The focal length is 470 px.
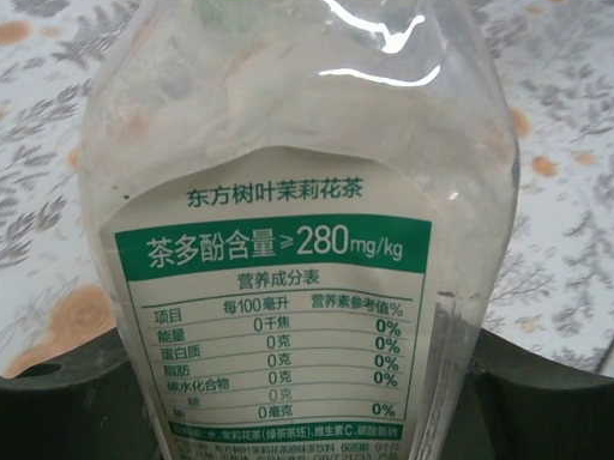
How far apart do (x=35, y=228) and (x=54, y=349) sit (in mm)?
97

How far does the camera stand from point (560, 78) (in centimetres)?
44.7

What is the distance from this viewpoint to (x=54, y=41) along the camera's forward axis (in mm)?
451

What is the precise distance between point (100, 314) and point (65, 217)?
86 millimetres

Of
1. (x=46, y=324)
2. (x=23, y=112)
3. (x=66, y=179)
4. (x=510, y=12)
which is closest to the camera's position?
(x=46, y=324)

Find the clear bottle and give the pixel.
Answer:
[296,235]

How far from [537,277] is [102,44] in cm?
43.7

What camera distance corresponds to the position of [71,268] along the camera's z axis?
12.31 inches

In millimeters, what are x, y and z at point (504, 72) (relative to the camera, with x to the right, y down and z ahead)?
(189, -152, 450)

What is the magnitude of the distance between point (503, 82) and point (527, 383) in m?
0.439

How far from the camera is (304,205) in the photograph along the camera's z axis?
1.87 inches

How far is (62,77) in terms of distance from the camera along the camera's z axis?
1.384ft

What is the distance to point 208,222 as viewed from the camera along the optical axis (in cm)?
4.8

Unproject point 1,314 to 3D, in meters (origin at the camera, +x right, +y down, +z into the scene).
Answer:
(-0.194, 0.054, 0.293)

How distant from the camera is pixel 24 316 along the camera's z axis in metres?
0.293

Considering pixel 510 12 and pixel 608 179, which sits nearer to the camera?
pixel 608 179

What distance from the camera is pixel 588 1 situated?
1.733 ft

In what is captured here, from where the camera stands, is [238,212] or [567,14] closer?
[238,212]
